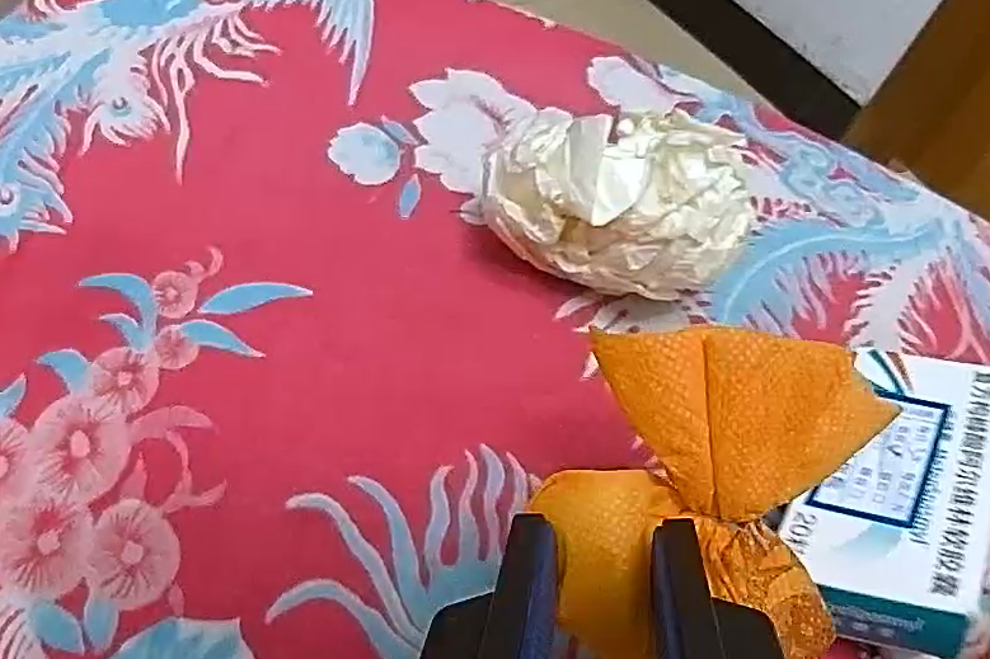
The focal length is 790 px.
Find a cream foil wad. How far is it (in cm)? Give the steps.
Pixel: (617, 205)
Opposite edges: (480, 201), (751, 207)
Size in pixels = sqrt((751 - 480)^2 + (207 - 201)^2) = 271 px
True size: about 6.9 cm
Distance from the camera = focal length * true size / size in pixels = 790 * 6.9 / 271 = 20.1 cm
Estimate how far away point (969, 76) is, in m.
1.367
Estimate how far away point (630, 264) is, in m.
0.199
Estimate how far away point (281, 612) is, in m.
0.136
